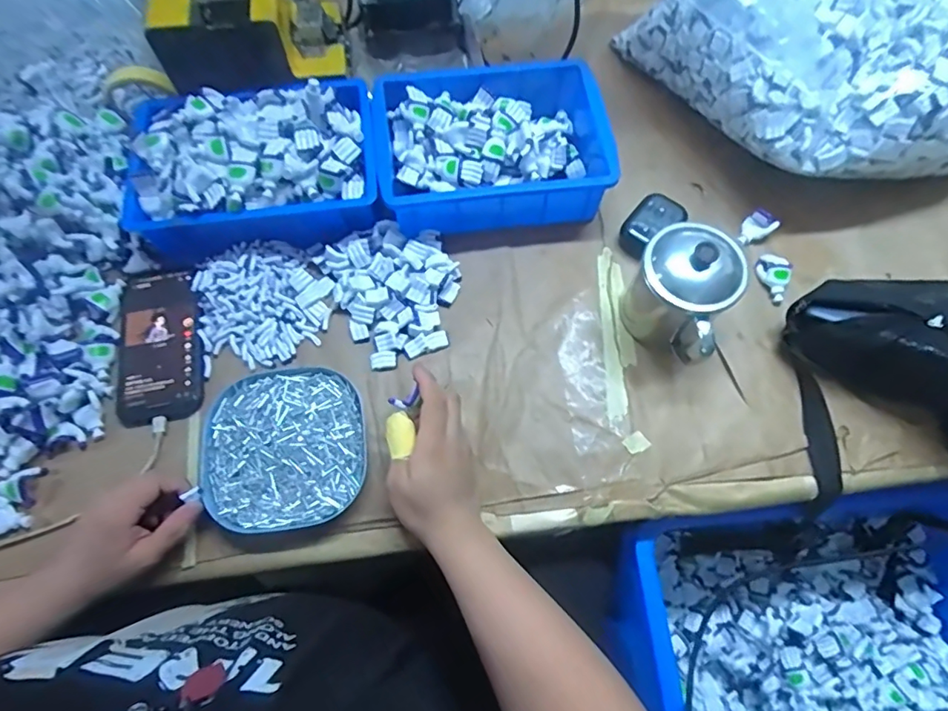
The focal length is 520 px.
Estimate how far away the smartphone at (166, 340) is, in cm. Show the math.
Opposite edges: (157, 274), (167, 420)
Actual size parallel to the image plane ≈ 14.9 cm
Size in the image = √((167 - 157)² + (420 - 274)²) = 146 px
Depth = focal length × actual size / size in the image = 520 × 14.9 / 146 = 53.1 cm
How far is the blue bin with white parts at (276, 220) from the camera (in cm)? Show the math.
Opposite edges: (123, 188), (373, 159)
Actual size parallel to the image plane ≈ 26.4 cm
Size in the image = √((373 - 123)² + (188 - 159)²) = 252 px
Depth = focal length × actual size / size in the image = 520 × 26.4 / 252 = 54.5 cm
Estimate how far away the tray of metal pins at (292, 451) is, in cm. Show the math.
Opposite edges: (200, 451), (367, 451)
Actual size parallel to the image plane ≈ 15.3 cm
Size in the image = 367 - 200 = 167 px
Depth = focal length × actual size / size in the image = 520 × 15.3 / 167 = 47.6 cm
